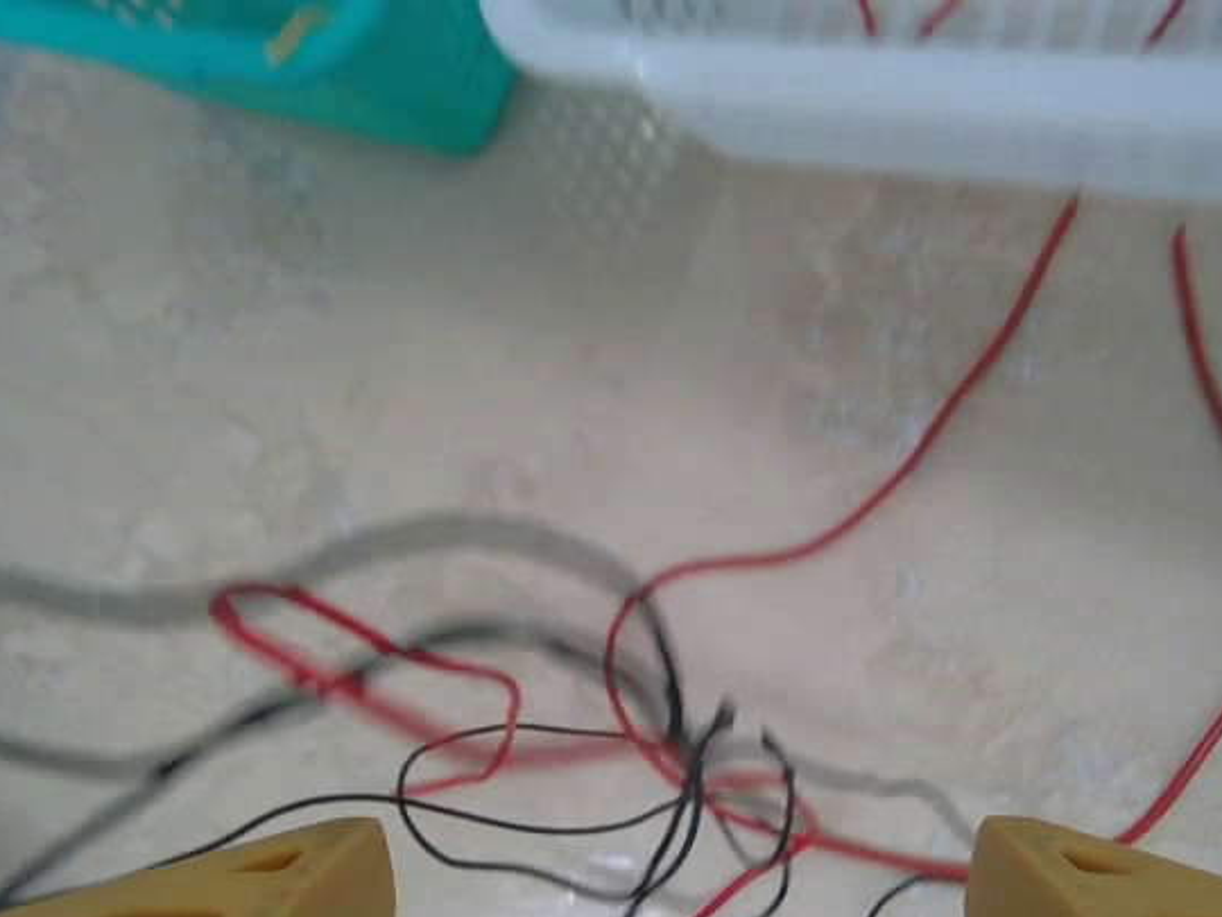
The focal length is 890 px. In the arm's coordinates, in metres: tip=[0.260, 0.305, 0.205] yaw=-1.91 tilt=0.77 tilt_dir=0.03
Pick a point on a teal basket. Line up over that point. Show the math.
Teal basket: pixel (415, 73)
Spot straight below the gripper: (891, 791)
Gap right in the picture ≈ -0.140 m
Gap up in the picture ≈ 0.239 m
Picture right, in the arm's axes = (cos(yaw), sin(yaw)) = (cos(-1.91), sin(-1.91)) = (-0.333, -0.943)
Picture up, in the arm's axes = (-sin(yaw), cos(yaw)) = (0.943, -0.333)
Move = gap right × picture right + gap up × picture up = -0.140 × (-0.333, -0.943) + 0.239 × (0.943, -0.333) = (0.272, 0.052) m
New position = tip + move = (0.260, 0.305) + (0.272, 0.052) = (0.532, 0.357) m
Length of the move = √(0.272² + 0.052²) = 0.277 m
Lined up before moving (within 0.02 m)? 0.277 ≥ 0.02, so no
